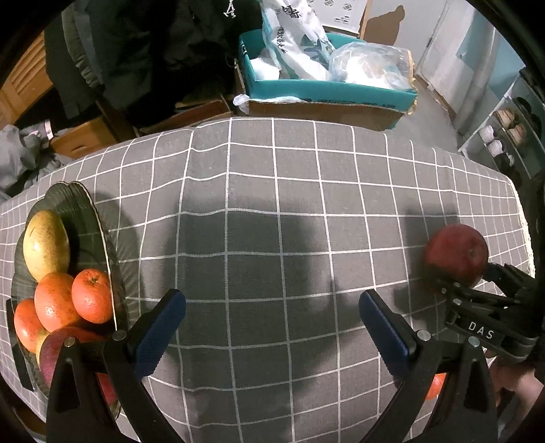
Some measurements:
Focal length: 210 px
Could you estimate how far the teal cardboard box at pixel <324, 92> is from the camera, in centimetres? Around 28.8 cm
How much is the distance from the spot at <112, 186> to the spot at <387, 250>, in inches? Around 11.0 in
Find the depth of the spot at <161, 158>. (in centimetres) Around 17.2 cm
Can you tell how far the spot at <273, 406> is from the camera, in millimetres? Around 112 mm
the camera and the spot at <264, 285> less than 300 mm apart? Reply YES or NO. YES
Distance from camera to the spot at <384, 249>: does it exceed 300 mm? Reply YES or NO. NO
